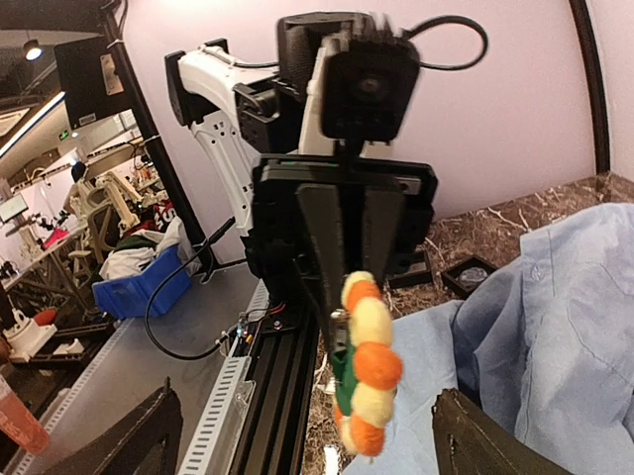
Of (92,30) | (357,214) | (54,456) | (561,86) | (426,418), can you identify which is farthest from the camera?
(92,30)

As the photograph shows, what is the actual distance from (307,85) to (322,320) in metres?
0.145

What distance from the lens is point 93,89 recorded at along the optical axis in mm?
703

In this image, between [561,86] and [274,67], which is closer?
[274,67]

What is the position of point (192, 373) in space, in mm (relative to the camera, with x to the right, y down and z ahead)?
(-183, 214, 487)

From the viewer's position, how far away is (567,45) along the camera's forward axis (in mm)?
510

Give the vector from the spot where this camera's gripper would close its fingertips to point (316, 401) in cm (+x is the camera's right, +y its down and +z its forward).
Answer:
(0.9, 14.1, 27.7)

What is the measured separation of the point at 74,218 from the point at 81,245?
0.727 m

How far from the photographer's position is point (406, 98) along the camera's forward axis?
0.121m

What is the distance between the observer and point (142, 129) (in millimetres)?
695

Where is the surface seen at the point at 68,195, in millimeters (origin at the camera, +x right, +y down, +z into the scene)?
(-2352, -421, 2748)

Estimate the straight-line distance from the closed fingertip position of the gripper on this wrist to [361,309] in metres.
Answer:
0.036

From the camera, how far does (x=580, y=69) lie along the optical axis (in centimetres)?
52.7

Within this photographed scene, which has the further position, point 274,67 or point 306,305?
point 306,305

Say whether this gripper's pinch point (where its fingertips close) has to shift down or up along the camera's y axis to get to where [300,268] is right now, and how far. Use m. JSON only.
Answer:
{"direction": "up", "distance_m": 0.035}

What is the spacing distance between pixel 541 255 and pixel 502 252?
262 millimetres

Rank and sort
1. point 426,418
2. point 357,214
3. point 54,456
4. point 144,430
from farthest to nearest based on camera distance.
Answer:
point 54,456 > point 426,418 > point 357,214 > point 144,430

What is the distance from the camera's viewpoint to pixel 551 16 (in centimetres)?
49.1

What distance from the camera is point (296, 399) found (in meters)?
0.387

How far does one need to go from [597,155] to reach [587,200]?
7.97 inches

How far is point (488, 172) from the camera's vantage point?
0.655 m

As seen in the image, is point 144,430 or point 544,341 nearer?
point 144,430

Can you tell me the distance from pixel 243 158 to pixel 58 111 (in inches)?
223.84

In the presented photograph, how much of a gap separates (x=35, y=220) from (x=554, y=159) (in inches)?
155.16

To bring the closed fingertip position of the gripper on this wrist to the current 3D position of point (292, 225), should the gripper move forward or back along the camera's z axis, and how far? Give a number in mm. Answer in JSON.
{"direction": "forward", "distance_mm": 88}

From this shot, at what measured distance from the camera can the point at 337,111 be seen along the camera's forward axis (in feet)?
0.418

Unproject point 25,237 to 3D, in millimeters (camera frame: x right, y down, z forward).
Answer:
(-2617, -2, 2383)
